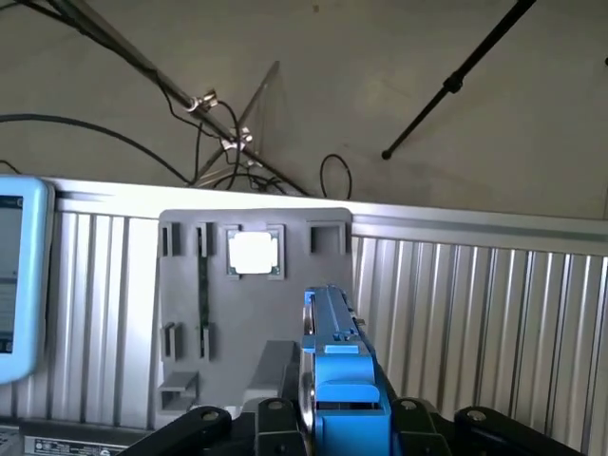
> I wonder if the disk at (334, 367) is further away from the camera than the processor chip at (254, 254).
no
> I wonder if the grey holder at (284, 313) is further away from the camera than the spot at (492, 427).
yes
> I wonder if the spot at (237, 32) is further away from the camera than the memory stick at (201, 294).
yes
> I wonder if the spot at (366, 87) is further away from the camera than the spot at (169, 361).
yes
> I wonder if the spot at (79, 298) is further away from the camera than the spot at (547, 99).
no
